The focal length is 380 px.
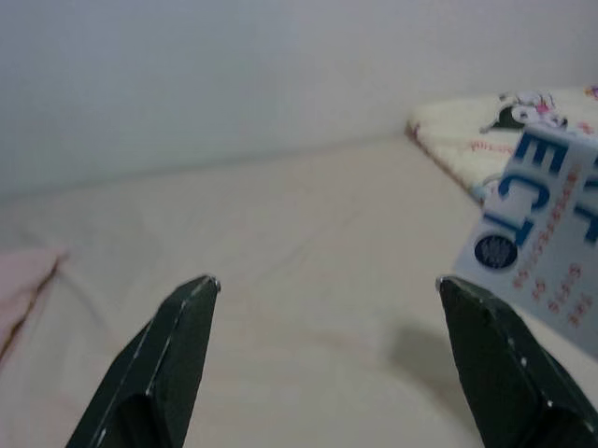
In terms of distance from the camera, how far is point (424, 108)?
3.337 ft

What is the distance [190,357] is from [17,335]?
0.687 m

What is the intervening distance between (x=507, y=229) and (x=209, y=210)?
63.8 centimetres

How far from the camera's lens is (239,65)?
0.894 metres

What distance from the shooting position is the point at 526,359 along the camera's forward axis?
7.3 cm

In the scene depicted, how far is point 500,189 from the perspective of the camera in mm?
333

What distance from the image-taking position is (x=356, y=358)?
518 mm

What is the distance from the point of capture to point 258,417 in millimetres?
467

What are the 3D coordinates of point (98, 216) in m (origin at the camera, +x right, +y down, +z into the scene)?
(-0.457, -0.012, 0.857)

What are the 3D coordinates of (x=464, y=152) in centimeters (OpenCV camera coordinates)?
(37.4, -15.7, 86.7)

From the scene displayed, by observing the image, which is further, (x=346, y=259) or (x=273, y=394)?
(x=346, y=259)

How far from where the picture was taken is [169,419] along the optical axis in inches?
2.86

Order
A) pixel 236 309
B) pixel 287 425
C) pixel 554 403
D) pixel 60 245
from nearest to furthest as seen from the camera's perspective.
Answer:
pixel 554 403 → pixel 287 425 → pixel 236 309 → pixel 60 245

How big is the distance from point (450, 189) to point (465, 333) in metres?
0.797

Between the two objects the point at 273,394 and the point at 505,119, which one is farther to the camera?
the point at 505,119

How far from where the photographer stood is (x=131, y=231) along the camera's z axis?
2.661 ft

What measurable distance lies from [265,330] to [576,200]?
42.3 cm

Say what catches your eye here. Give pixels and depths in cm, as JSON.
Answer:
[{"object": "book", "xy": [550, 243], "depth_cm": 31.5}]
